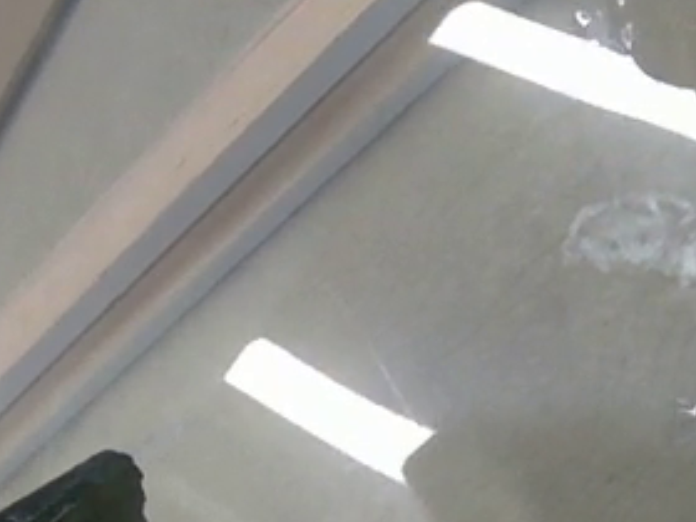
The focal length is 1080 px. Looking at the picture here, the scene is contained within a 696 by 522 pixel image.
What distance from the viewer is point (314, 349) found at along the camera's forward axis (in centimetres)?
20.4

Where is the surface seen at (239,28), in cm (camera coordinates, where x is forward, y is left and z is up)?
(23.2, 2.2, 4.8)

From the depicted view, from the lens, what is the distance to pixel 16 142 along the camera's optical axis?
0.914 feet

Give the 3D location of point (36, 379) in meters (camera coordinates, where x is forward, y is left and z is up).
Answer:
(0.244, 0.069, -0.027)

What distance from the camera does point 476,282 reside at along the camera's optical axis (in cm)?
18.3

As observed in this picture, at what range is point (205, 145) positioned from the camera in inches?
8.07

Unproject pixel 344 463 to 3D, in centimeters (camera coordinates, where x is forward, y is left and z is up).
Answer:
(19.5, 0.0, -3.7)

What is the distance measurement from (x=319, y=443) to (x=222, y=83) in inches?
2.69

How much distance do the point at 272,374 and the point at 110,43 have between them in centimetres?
9.5

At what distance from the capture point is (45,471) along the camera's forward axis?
252 millimetres

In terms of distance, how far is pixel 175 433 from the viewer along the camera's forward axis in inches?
8.85

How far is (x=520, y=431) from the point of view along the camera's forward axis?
173 millimetres

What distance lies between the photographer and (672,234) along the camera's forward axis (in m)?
0.162

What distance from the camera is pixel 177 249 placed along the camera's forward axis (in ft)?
0.734

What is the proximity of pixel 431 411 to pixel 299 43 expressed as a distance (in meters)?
0.068
